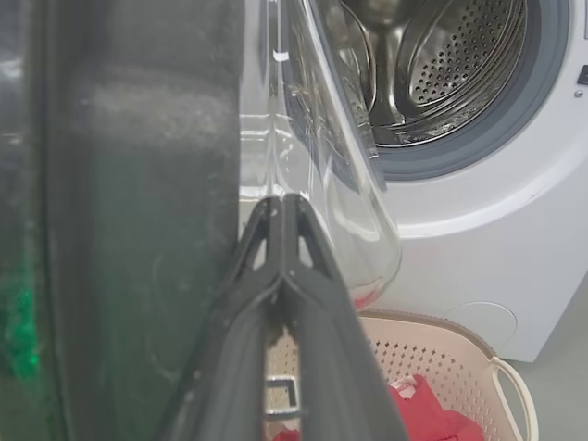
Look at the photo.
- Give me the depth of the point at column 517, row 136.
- 55.3 cm
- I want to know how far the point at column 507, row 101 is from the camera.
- 53.8 cm
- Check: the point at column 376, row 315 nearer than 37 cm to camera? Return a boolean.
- False
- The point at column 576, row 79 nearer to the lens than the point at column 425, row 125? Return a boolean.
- True
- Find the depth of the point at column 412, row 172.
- 59.4 cm
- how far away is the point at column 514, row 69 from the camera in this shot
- 52.5 cm
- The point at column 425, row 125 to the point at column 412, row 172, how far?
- 6.7 cm
